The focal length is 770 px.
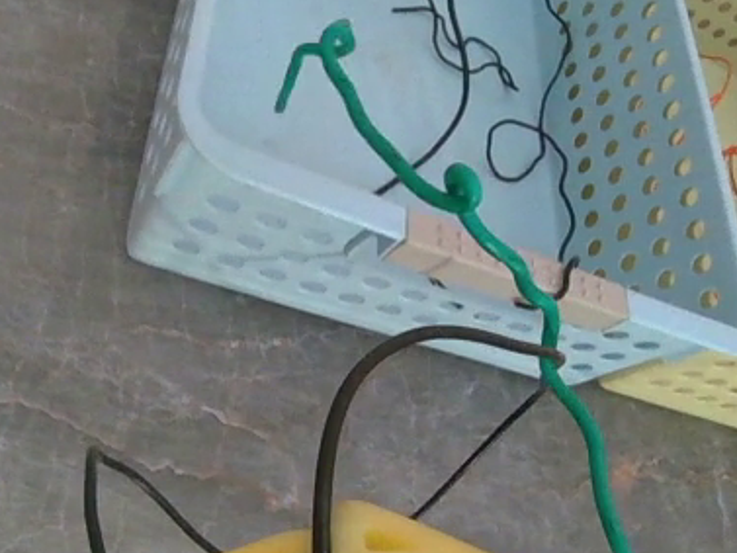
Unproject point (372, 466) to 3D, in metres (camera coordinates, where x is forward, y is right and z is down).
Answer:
(0.265, 0.001, 0.065)

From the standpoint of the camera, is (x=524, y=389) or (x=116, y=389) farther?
(x=524, y=389)

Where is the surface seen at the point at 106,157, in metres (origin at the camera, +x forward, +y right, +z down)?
(0.257, -0.090, -0.041)

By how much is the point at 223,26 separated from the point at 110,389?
0.159m

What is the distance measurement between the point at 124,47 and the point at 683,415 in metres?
0.293

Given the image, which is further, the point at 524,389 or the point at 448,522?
the point at 524,389

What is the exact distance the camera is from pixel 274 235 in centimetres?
22.0

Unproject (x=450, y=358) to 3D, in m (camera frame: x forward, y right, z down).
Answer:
(0.304, 0.032, 0.032)

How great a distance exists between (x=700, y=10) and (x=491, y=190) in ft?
0.808

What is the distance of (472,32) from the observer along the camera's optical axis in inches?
15.51

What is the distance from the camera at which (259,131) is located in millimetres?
294

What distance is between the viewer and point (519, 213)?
1.163 feet

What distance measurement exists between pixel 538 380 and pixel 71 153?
20.3 centimetres

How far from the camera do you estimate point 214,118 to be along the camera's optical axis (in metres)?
0.285

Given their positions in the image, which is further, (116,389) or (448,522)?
(448,522)

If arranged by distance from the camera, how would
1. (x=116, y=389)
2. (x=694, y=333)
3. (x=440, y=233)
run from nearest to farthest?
1. (x=440, y=233)
2. (x=116, y=389)
3. (x=694, y=333)

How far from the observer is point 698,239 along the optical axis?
0.971 ft

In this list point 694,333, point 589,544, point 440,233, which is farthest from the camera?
point 589,544

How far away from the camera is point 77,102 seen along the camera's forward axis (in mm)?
260

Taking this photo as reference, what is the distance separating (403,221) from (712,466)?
241 mm

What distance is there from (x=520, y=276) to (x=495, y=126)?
174 millimetres

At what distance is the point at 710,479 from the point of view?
0.358m

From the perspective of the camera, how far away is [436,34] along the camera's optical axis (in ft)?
1.244
